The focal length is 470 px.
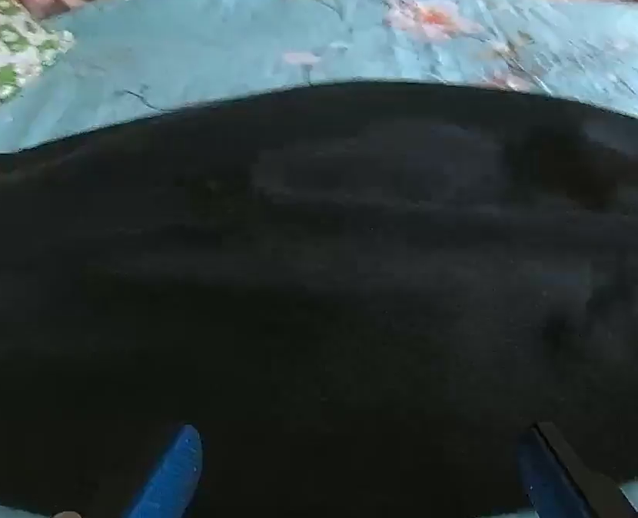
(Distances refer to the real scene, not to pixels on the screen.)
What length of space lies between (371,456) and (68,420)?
0.116m

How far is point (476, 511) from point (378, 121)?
0.227m

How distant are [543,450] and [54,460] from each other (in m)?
0.164

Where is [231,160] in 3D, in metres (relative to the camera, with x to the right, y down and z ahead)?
(-0.048, -0.054, 0.252)

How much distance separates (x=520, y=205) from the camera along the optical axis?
0.234 m

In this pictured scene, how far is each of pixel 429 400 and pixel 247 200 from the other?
5.04 inches

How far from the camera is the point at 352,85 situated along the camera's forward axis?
312mm

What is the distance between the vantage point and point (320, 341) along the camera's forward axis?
0.571 feet

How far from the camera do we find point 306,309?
0.184m

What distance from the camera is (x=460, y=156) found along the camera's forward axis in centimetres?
26.9

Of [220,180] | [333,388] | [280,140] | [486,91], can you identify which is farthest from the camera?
[486,91]

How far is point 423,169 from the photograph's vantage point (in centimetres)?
25.8

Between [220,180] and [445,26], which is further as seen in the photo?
[445,26]

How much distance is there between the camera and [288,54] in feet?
1.361

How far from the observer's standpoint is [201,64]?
0.408 metres

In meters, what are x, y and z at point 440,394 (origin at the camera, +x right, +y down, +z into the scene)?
(0.042, 0.047, 0.157)

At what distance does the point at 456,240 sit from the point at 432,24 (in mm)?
355

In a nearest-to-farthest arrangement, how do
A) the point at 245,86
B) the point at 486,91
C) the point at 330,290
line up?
the point at 330,290
the point at 486,91
the point at 245,86

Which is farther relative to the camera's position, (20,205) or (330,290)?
(20,205)

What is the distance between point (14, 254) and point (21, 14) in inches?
16.70

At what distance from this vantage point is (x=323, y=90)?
1.010 ft

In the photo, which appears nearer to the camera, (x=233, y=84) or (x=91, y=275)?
(x=91, y=275)

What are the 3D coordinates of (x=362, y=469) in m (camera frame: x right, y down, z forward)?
(0.013, 0.068, 0.143)
